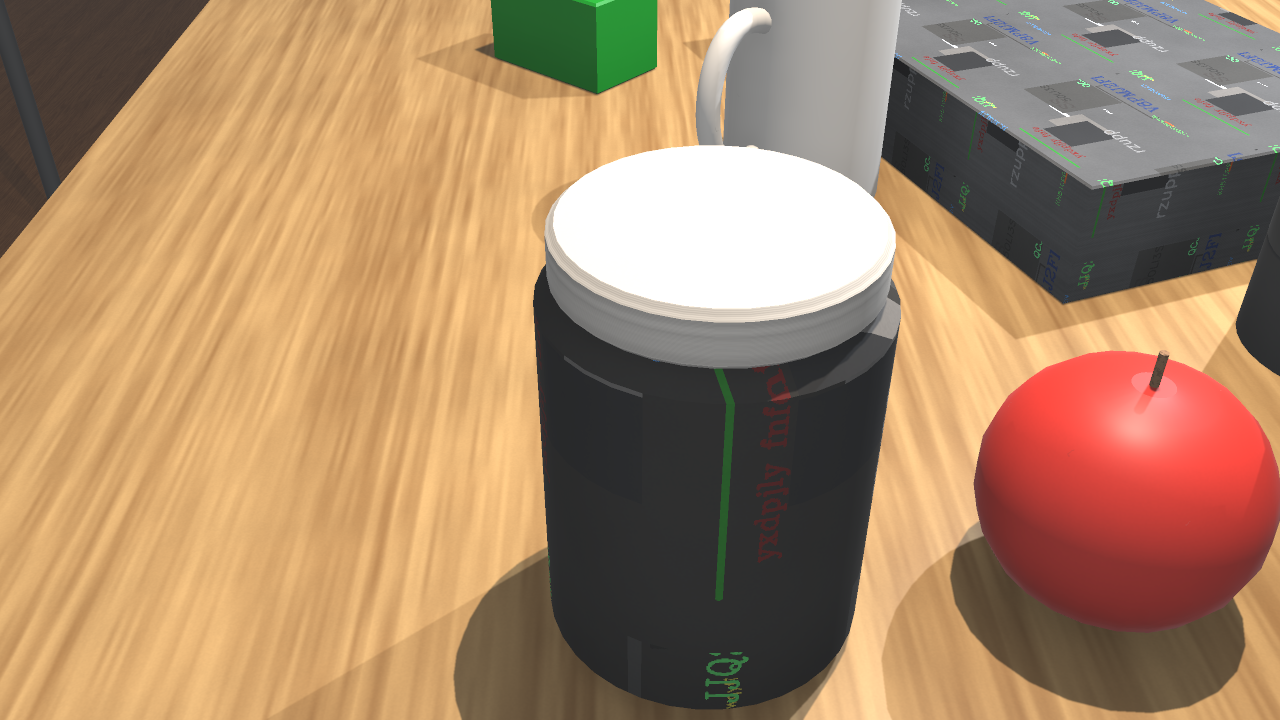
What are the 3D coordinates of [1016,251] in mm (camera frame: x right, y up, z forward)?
(156, 45, 490)

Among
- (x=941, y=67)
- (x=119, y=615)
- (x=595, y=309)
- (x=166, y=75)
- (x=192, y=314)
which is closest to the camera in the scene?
(x=595, y=309)

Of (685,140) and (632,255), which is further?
(685,140)

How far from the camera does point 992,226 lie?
0.50m

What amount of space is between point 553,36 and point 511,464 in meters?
0.33

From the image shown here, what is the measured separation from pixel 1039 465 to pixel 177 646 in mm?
237

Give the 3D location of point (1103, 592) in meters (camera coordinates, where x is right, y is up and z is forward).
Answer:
(0.117, -0.059, 0.300)

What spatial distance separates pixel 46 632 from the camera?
13.02 inches

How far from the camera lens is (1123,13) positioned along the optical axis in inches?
23.28

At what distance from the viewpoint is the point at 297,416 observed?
0.41 metres

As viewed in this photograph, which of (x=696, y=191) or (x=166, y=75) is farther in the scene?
(x=166, y=75)

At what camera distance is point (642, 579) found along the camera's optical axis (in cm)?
28.0

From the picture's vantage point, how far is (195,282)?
0.48 metres

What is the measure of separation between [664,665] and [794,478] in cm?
6.7

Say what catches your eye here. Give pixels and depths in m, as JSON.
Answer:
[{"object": "mug", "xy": [803, 81], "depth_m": 0.487}]

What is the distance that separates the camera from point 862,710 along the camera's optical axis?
12.20 inches

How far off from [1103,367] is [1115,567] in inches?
2.13

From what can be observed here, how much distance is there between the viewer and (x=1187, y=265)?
48.3 cm
